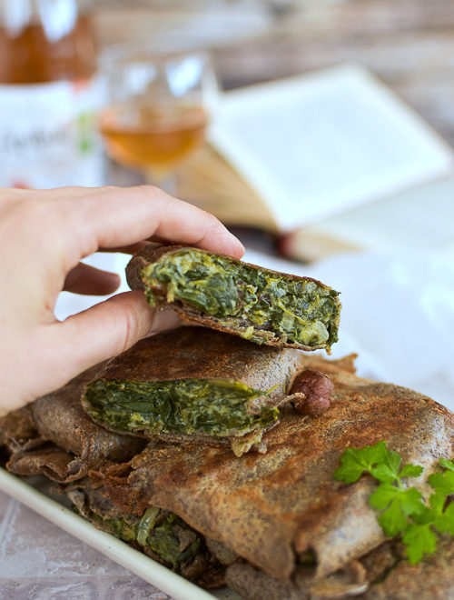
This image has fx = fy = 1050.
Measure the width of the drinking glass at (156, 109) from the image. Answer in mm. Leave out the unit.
83
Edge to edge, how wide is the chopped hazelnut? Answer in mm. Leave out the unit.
15
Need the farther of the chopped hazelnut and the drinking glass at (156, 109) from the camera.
drinking glass
